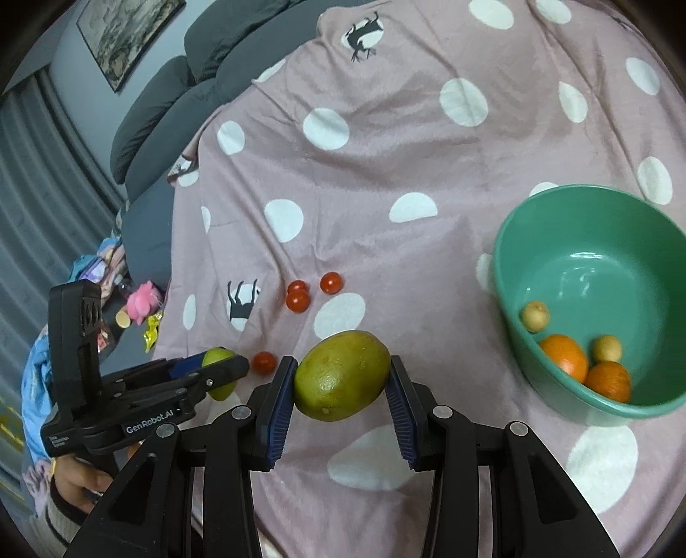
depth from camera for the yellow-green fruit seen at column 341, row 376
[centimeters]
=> 10.0
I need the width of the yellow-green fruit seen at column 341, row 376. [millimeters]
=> 46
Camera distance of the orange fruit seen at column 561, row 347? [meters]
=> 0.126
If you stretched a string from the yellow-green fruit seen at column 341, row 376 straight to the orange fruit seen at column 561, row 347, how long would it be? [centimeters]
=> 14.6
